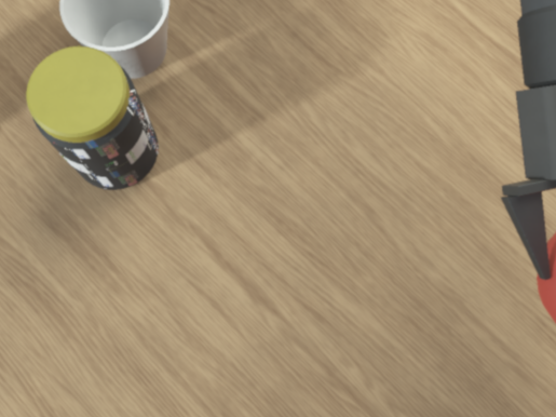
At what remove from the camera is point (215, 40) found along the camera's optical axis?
613mm

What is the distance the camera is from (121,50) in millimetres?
521

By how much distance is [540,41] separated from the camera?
359 mm

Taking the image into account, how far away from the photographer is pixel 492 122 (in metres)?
0.599

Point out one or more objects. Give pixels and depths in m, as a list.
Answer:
- cup [119, 11]: 0.599 m
- jar [93, 117]: 0.449 m

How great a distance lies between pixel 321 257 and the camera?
22.26 inches

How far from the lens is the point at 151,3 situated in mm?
581

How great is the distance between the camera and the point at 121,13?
1.975 ft

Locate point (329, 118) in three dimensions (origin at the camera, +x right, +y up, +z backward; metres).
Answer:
(0.048, 0.084, -0.597)

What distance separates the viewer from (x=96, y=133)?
45.1cm

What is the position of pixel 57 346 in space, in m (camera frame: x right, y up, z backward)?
(-0.183, -0.114, -0.543)
